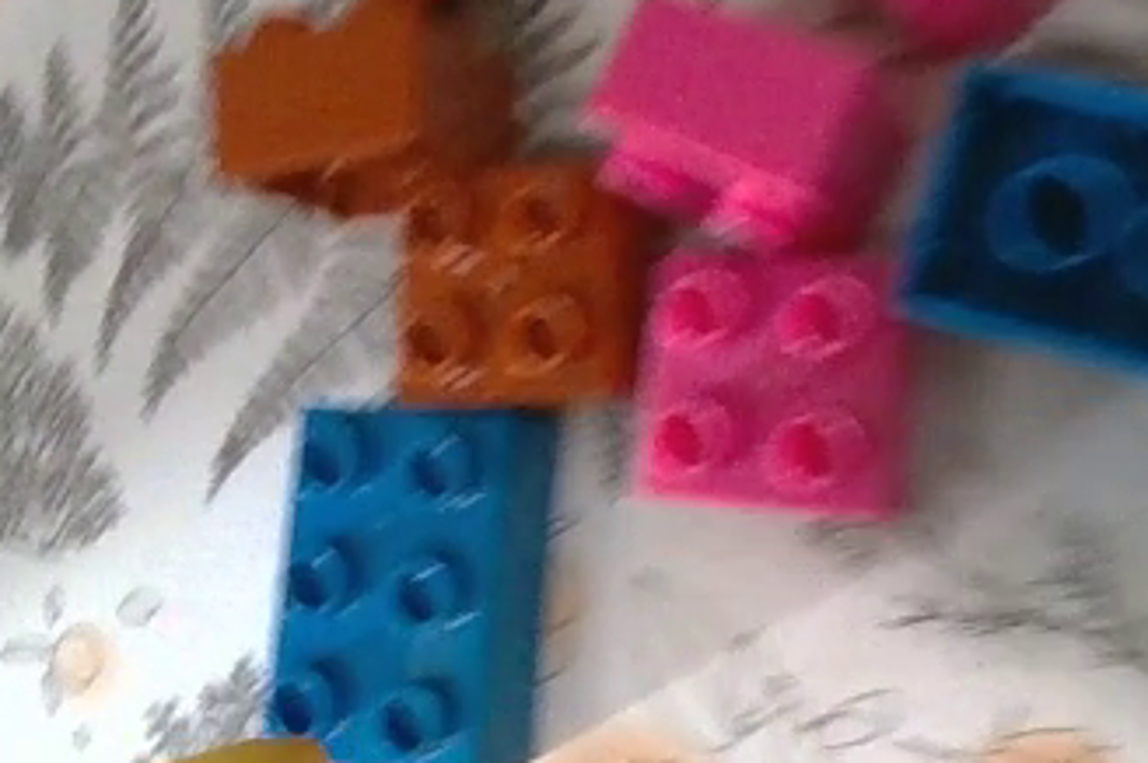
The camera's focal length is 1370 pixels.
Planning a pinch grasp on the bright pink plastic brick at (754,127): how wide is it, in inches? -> approx. 1.0 inches
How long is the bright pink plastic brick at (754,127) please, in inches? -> approx. 1.5 inches
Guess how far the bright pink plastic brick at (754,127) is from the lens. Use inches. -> approx. 6.4 inches
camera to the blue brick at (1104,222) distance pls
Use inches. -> approx. 6.3 inches
